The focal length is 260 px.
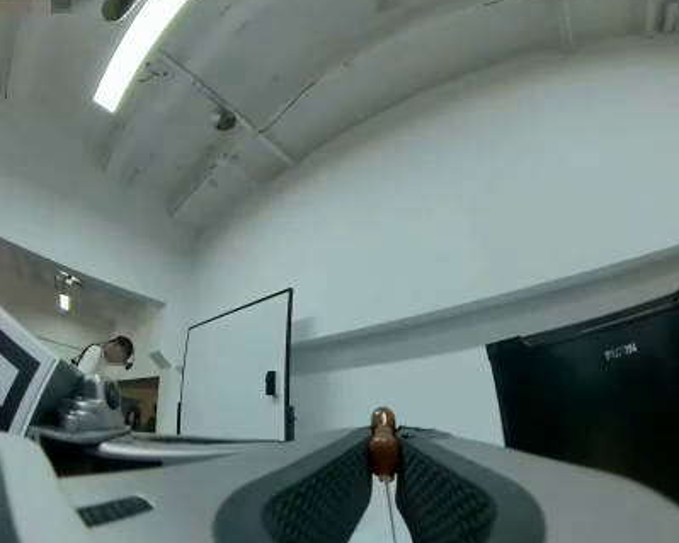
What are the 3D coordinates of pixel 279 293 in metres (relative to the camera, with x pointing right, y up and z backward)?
(-0.307, -0.111, -1.324)

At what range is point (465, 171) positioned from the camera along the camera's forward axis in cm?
111.8

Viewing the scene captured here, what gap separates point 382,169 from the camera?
1.473 metres

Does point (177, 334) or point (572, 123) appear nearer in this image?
point (572, 123)

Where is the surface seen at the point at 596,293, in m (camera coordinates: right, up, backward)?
(0.961, -0.060, -0.683)

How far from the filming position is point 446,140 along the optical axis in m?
1.269

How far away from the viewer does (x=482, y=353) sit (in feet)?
2.919

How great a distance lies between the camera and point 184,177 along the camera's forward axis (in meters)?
2.602

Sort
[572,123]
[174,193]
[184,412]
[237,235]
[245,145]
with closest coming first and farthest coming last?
[572,123], [184,412], [245,145], [237,235], [174,193]

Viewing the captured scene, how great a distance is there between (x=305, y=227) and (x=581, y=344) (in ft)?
5.196

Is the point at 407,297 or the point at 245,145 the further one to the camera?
the point at 245,145

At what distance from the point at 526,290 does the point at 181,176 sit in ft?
10.415

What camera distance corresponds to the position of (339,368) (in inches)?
50.65

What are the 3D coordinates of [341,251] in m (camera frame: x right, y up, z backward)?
(0.008, 0.111, -1.401)

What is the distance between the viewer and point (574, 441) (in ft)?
0.742

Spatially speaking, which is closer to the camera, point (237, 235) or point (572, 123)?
point (572, 123)

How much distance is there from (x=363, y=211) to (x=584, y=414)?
4.332 feet

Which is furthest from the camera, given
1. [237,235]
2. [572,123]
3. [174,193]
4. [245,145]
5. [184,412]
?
[174,193]

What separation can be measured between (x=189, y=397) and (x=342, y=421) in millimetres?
1136

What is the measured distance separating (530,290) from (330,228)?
3.613 ft

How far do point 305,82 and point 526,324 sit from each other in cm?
209.4

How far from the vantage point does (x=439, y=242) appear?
1.055 meters

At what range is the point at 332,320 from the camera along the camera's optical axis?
1244 mm
